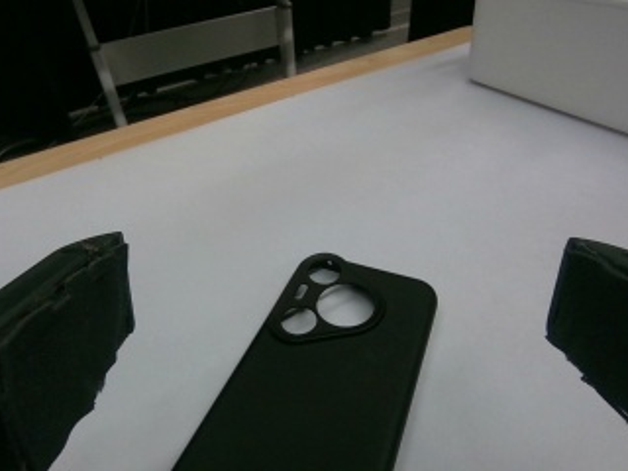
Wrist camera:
Can you tell me whether the surface at [281, 391] or the surface at [585, 171] is closer to the camera?
Answer:
surface at [281, 391]
Depth-wise, how much farther is the surface at [391, 118] than the surface at [161, 313]? Report lengths in centimetres.
Answer:
16.6
please estimate depth for the surface at [287, 277]
Report lengths in centimetres.
Answer:
24.8
Between the surface at [572, 291] and the surface at [597, 214], what's closest to the camera?
Answer:
surface at [572, 291]
